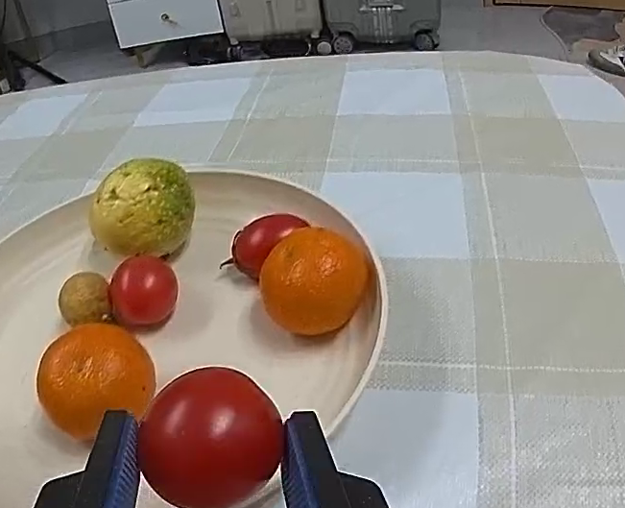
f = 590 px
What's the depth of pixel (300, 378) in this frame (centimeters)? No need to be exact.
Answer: 21 cm
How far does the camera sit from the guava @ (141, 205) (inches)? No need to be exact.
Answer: 10 in
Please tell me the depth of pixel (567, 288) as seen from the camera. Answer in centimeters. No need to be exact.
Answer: 24 cm
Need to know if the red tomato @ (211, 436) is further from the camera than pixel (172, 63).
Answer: No
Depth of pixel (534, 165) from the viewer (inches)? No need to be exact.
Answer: 13 in
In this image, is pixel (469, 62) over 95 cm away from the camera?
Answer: No
